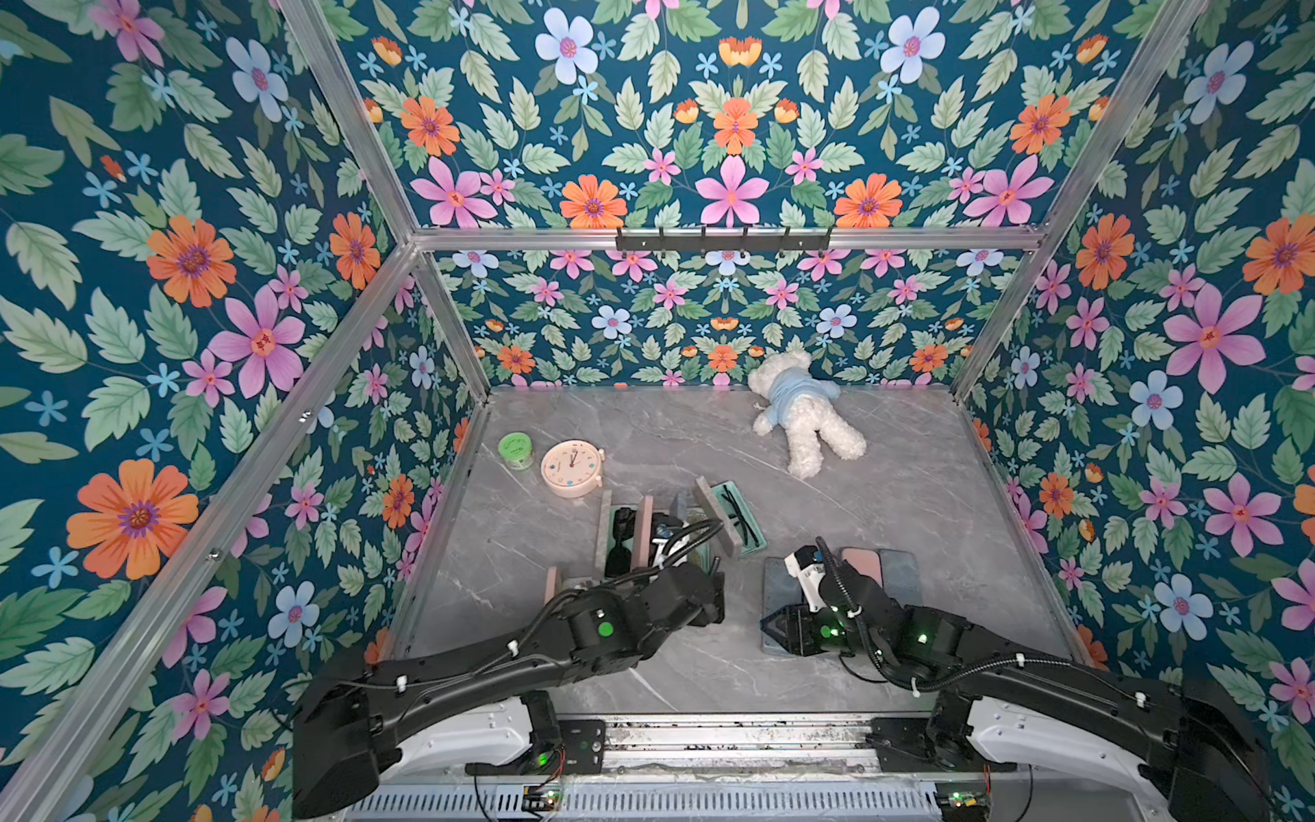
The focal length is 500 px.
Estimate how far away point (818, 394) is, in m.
1.090
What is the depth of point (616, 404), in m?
1.203
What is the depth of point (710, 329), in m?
1.137
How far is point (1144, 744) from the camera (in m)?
0.441
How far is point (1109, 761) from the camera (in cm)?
50.1
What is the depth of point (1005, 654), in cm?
52.7
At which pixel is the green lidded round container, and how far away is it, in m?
(516, 449), 1.051 m
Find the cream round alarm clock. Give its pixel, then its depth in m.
(571, 468), 1.047 m
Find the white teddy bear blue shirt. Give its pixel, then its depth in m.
(794, 396), 1.082 m
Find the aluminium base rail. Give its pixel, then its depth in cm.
(681, 749), 76.3 cm
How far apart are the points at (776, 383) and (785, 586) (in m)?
0.453
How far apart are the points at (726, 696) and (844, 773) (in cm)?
19.7
